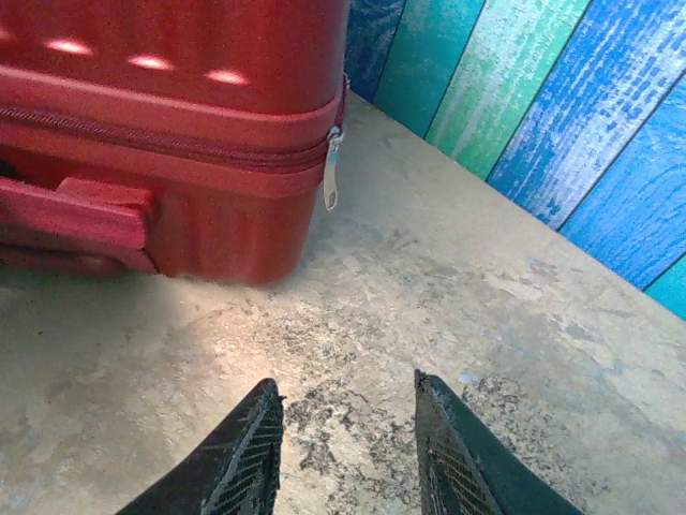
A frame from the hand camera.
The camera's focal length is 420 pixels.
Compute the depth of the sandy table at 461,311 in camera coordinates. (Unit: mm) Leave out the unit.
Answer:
328
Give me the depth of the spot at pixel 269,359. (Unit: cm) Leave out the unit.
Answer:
27.2
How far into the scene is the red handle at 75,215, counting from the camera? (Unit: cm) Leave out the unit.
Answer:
20.3
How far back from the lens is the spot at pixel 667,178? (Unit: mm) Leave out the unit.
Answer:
353
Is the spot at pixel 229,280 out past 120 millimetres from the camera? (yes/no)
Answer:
Yes
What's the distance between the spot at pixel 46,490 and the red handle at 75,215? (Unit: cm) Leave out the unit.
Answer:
13.5
